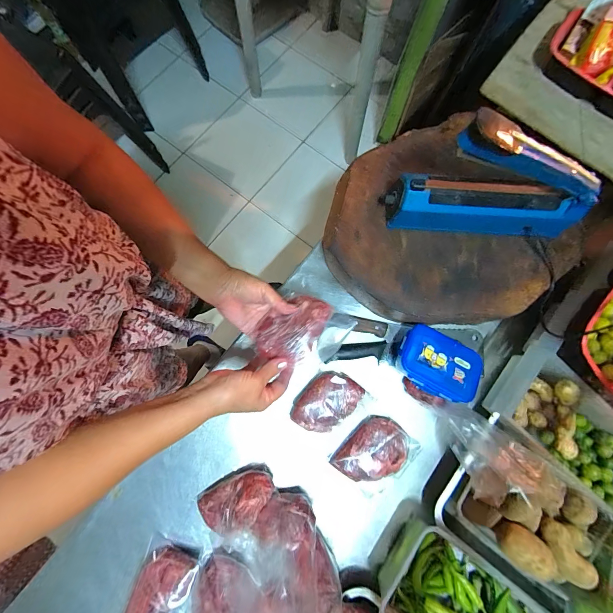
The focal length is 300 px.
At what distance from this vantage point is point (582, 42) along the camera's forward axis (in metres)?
0.507

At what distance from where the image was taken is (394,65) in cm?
144.7

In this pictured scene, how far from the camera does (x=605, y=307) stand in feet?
1.442

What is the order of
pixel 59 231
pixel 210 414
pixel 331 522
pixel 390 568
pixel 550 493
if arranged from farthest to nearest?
pixel 331 522 → pixel 390 568 → pixel 550 493 → pixel 210 414 → pixel 59 231

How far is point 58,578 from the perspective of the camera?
0.518m

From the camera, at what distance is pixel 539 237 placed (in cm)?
53.4

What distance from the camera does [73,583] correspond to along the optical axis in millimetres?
519

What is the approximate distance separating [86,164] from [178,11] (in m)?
1.518

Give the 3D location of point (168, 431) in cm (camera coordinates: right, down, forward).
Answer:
(-15.5, 14.0, 34.6)

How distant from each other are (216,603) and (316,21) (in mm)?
2143

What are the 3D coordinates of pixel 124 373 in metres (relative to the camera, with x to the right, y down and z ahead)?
(-0.234, 0.086, 0.394)

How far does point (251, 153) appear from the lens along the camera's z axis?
4.584ft

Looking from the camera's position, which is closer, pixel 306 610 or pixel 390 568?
pixel 306 610

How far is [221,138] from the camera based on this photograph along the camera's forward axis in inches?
56.94

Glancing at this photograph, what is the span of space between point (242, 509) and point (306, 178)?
124.3 centimetres

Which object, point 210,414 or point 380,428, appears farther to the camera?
point 380,428

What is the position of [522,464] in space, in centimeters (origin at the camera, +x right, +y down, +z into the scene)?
(31.4, 22.8, 44.5)

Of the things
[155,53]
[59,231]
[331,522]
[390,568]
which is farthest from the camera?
[155,53]

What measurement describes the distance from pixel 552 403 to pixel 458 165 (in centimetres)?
44.7

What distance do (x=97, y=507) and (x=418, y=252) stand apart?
0.720m

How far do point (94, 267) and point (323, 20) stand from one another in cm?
187.9

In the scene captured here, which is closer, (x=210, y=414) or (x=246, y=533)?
(x=210, y=414)

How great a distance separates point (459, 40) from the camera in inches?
37.03
